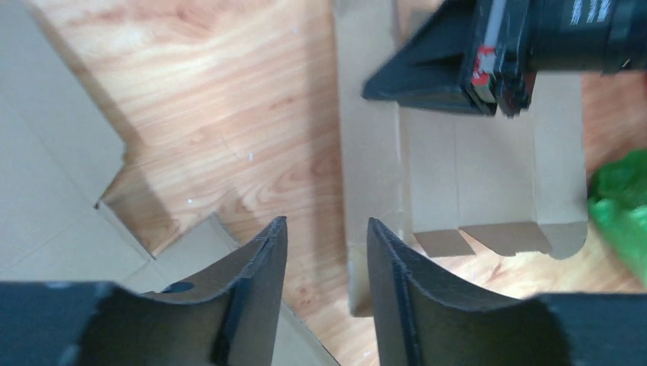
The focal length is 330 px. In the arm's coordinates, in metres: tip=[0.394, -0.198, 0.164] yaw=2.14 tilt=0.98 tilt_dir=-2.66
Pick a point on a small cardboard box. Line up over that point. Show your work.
Small cardboard box: at (448, 173)
Spot straight below the gripper: (303, 218)
Error right in the picture ≈ 0.143 m
Error up in the picture ≈ 0.047 m
Picture right, in the arm's axes = (cos(yaw), sin(yaw)) = (cos(2.14), sin(2.14)) = (-0.539, 0.842)
Picture up, in the arm's axes = (-sin(yaw), cos(yaw)) = (-0.842, -0.539)
Move = error right × picture right + error up × picture up = 0.143 × (-0.539, 0.842) + 0.047 × (-0.842, -0.539) = (-0.117, 0.095) m
New position = tip + move = (0.394, -0.198) + (-0.117, 0.095) = (0.277, -0.103) m
Length of the move = √((-0.117)² + 0.095²) = 0.151 m
Lined up before moving (within 0.02 m)? 0.151 ≥ 0.02, so no
